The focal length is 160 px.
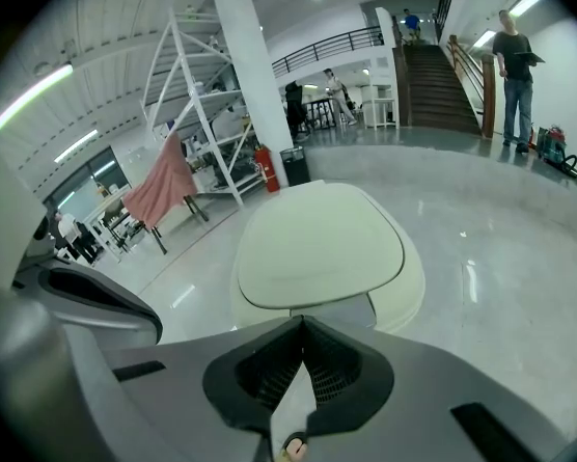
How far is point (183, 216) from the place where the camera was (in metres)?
1.885

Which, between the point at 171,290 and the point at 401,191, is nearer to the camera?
the point at 171,290

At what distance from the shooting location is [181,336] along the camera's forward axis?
21.13 inches

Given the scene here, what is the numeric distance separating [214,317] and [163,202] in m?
1.128

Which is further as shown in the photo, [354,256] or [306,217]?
[306,217]

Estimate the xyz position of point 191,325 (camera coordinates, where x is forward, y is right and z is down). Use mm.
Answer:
(576, -442, 409)

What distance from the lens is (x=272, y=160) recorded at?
1435 millimetres

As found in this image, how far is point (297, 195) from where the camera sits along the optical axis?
0.930 ft

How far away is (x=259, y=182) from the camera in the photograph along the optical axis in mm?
1684

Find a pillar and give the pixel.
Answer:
[248, 73]

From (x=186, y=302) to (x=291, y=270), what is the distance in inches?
32.36

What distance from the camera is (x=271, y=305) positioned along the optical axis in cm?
12.8

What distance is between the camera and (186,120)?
1.363 meters

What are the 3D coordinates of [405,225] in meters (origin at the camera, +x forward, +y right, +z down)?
(0.671, 0.590, -0.035)

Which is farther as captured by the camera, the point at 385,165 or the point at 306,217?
the point at 385,165

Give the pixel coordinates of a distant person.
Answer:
(514, 62)

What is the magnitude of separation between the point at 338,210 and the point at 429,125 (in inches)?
119.35

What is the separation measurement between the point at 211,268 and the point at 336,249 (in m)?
0.874

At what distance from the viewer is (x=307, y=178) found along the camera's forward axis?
143.6 cm
